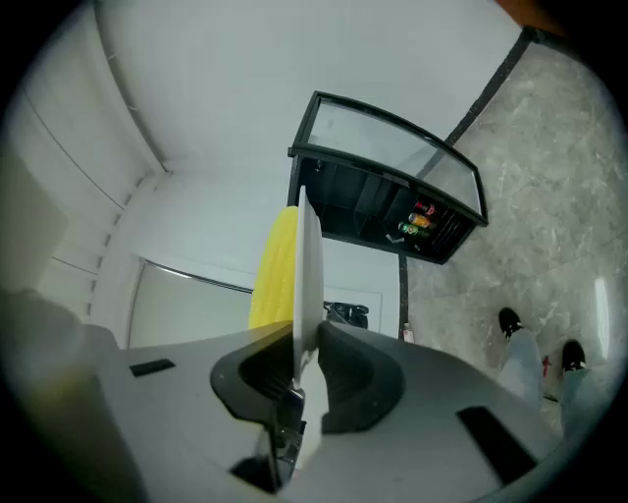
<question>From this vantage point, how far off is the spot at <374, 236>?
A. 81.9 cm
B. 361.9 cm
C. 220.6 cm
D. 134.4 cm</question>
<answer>A</answer>
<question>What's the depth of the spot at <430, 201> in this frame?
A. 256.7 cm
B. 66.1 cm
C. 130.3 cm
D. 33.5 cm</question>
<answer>B</answer>
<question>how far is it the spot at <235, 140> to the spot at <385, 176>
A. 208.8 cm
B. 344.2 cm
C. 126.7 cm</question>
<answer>C</answer>
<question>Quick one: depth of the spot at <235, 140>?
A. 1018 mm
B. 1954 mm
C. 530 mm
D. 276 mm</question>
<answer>A</answer>
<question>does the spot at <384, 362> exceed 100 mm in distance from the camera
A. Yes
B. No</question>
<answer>B</answer>
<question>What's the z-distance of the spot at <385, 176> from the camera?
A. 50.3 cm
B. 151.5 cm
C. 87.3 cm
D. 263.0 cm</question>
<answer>A</answer>
